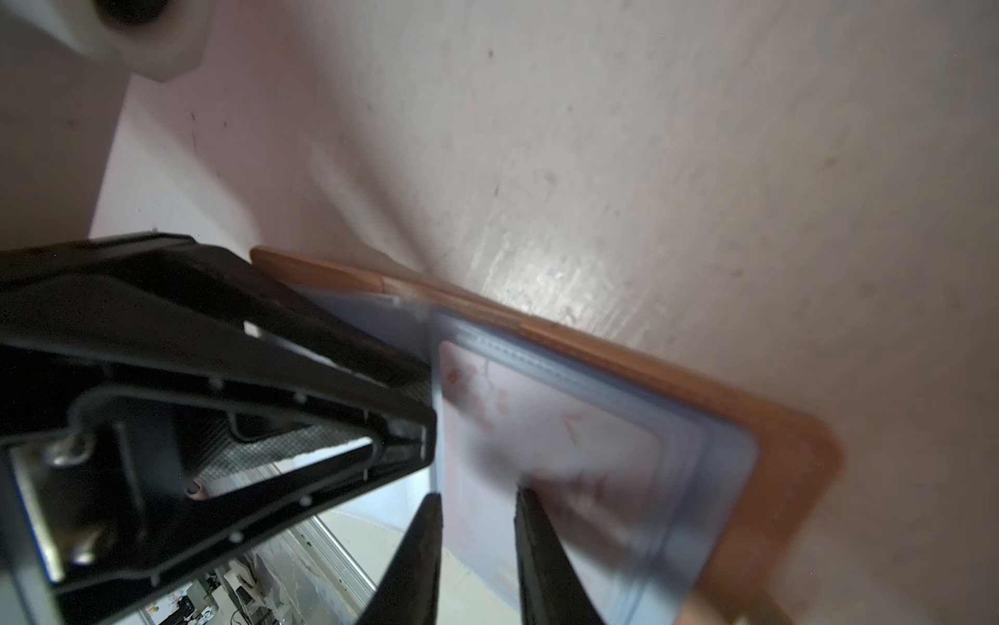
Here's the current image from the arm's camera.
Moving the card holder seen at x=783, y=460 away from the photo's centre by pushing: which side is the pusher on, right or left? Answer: left
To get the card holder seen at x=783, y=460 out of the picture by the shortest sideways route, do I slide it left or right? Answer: right
